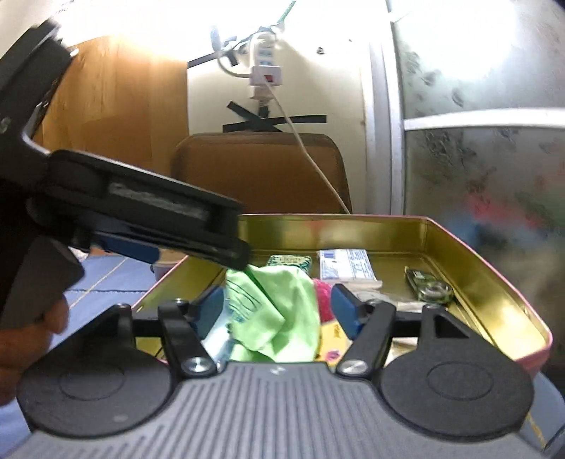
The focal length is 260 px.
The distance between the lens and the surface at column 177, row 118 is 50 cm.
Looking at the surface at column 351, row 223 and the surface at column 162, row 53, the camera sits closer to the surface at column 351, row 223.
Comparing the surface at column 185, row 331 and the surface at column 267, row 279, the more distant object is the surface at column 267, row 279.
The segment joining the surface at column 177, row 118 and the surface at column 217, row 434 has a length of 58 cm.
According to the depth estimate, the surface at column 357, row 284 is 29 cm from the camera.
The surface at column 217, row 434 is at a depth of 4 cm.
